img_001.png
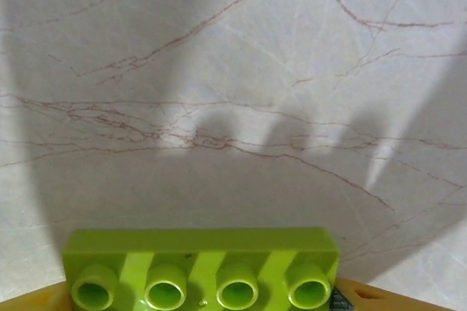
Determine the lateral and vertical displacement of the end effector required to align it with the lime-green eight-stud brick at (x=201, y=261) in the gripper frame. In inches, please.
left 0.0 / up 0.8

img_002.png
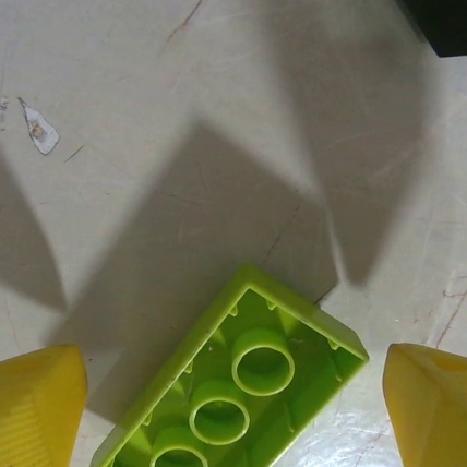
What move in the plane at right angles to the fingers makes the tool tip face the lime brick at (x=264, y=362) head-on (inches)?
right 0.3 / up 0.0

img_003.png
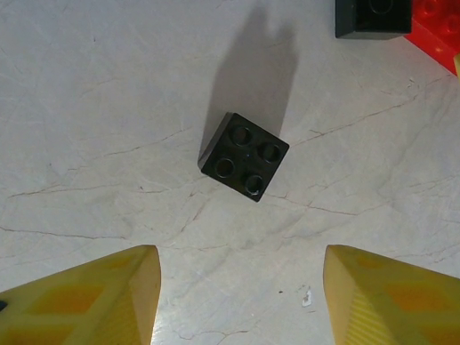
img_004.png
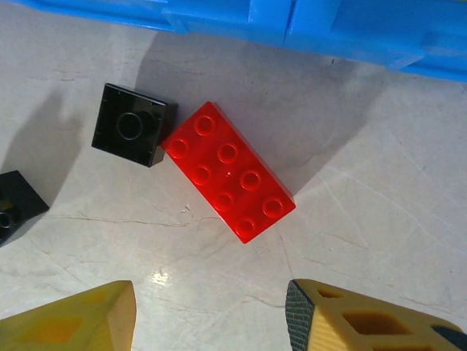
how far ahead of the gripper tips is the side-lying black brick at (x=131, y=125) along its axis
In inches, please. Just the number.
3.0

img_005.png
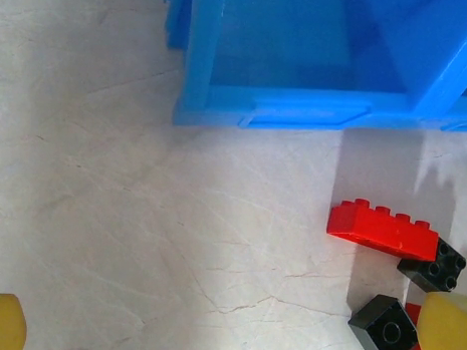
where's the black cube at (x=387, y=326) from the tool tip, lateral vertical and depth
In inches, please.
right 4.2 / down 5.0 / forward 4.4

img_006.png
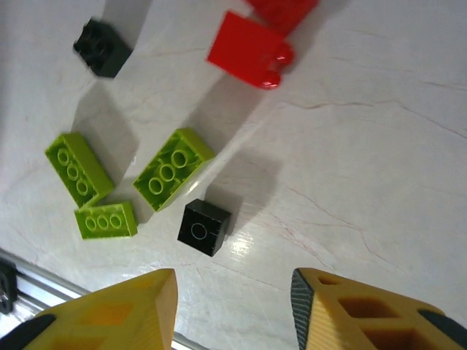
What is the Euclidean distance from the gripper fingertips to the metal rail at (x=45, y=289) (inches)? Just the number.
14.1

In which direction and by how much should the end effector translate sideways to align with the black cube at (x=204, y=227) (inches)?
left 0.8

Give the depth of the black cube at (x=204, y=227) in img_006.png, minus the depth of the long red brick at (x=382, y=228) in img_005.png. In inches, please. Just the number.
-1.3

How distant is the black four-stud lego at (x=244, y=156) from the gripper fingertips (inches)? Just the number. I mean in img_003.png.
2.9

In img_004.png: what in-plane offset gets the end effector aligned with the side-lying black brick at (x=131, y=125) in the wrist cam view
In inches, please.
left 1.5 / up 1.1

